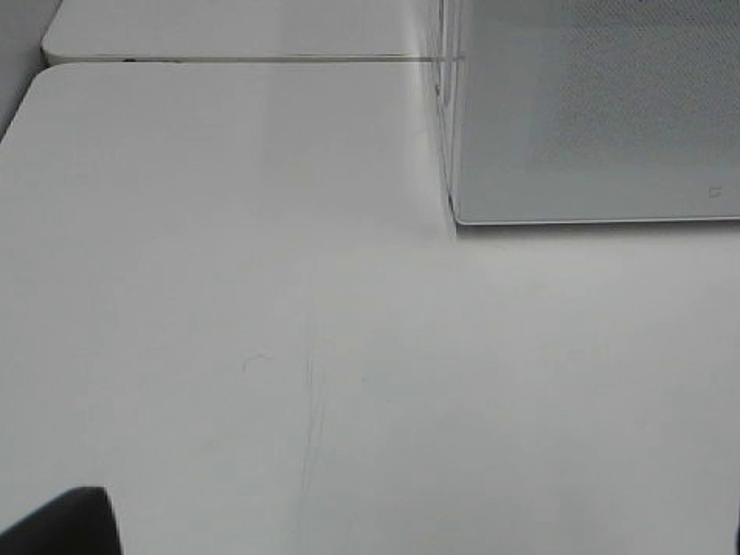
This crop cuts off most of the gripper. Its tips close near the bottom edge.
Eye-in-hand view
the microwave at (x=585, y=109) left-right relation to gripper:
right
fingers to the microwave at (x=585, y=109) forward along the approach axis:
39.3 centimeters
